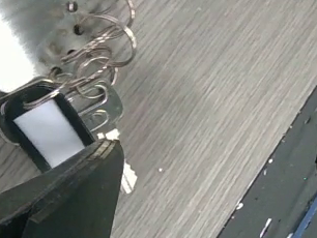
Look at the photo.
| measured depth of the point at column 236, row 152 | 212 mm |
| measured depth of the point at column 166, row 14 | 171 mm |
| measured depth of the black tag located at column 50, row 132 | 157 mm |
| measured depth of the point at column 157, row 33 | 171 mm |
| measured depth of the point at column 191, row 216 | 207 mm |
